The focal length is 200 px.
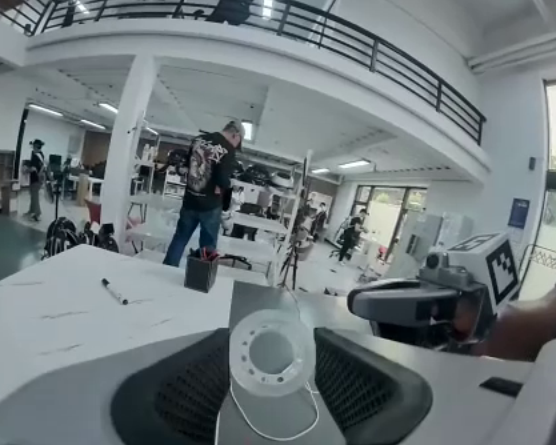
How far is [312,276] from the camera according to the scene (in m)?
3.887

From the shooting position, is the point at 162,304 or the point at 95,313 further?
the point at 162,304

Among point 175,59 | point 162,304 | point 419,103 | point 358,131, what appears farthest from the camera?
point 358,131

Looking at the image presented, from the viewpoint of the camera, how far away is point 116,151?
5.828 ft

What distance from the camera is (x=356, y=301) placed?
0.181 metres

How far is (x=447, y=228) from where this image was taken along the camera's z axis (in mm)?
3130

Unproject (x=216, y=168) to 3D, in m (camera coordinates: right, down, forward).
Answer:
(-0.523, -0.468, 1.660)

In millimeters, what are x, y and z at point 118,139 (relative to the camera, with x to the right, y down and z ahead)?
(-1728, -931, 1757)

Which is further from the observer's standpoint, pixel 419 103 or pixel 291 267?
pixel 291 267

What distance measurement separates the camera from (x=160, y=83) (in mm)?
2828

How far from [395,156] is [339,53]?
2.696 m

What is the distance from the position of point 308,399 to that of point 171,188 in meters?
7.082

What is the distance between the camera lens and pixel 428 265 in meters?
0.213

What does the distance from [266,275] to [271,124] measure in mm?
3053

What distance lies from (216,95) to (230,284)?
3614 mm

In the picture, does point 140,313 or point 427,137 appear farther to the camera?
point 427,137

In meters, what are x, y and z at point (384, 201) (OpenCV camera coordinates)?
(2.864, -0.570, 5.085)

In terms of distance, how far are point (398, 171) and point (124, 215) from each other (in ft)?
19.094

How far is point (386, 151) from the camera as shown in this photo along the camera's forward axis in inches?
154.82

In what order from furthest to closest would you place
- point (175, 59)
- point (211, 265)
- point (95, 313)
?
point (175, 59), point (211, 265), point (95, 313)

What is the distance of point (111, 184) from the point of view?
5.987 ft

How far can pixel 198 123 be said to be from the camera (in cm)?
479.5

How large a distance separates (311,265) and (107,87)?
5868mm
